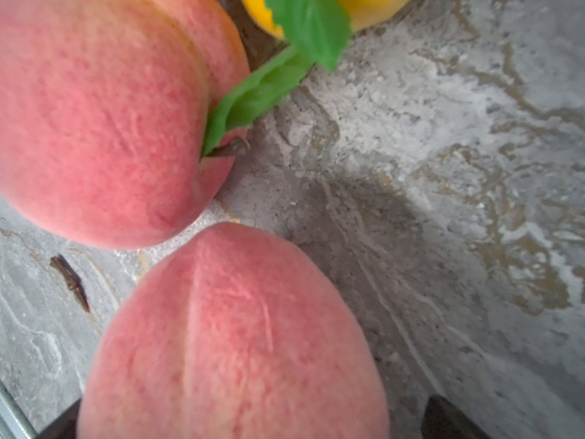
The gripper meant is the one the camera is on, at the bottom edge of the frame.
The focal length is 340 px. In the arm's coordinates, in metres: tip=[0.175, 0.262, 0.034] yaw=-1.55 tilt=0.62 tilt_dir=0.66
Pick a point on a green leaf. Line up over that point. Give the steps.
Green leaf: pixel (310, 13)
Where the gripper would land: (265, 418)
Error right in the picture ~ 0.021 m
Error up in the picture ~ 0.087 m
Picture right, in the arm's axes = (cos(yaw), sin(yaw)) = (cos(-1.55), sin(-1.55)) = (0.021, -1.000)
Picture up, in the arm's axes = (-sin(yaw), cos(yaw)) = (1.000, 0.021)
Move = error right * picture right + error up * picture up = 0.021 * (0.021, -1.000) + 0.087 * (1.000, 0.021) = (0.087, -0.019) m
Target = tip + move = (0.175, 0.262) + (0.087, -0.019) = (0.262, 0.243) m
Length of the move = sqrt(0.087**2 + (-0.019)**2) = 0.089 m
Lined up already (within 0.02 m)? 0.089 >= 0.02, so no
